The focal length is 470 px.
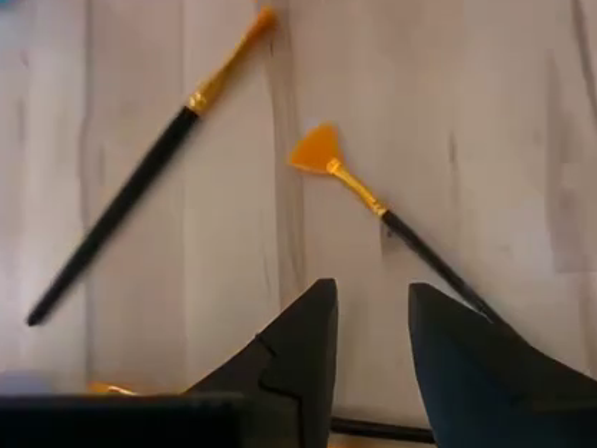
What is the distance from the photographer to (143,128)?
227 millimetres

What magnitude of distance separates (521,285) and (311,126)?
0.108m

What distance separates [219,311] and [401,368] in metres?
0.080

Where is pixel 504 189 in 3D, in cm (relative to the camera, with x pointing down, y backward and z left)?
(-1.3, -17.6, -8.1)

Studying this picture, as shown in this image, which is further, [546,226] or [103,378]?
[103,378]

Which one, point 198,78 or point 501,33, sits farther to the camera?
point 198,78

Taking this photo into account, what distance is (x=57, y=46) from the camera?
0.248 m

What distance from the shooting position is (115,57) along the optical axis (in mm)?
237

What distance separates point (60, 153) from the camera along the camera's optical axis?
9.38 inches

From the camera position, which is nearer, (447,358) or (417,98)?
(447,358)

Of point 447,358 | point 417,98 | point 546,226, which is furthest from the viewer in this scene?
point 417,98

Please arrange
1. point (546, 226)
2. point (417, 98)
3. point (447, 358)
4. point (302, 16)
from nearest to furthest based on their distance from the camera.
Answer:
1. point (447, 358)
2. point (546, 226)
3. point (417, 98)
4. point (302, 16)

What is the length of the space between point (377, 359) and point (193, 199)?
0.106 metres

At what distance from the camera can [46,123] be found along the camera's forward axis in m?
0.243

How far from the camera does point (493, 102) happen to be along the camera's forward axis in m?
0.181

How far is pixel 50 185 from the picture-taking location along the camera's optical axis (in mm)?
237

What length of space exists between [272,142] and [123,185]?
76mm

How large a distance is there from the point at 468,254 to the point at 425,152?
0.146 feet

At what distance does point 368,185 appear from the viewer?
19.1cm

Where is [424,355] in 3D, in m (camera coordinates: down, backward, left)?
(0.026, -0.091, -0.025)

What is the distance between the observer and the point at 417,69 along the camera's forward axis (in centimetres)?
19.2

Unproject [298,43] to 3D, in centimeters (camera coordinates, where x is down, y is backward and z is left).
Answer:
(-8.2, -21.0, 0.0)

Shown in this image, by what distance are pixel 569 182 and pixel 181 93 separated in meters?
0.174
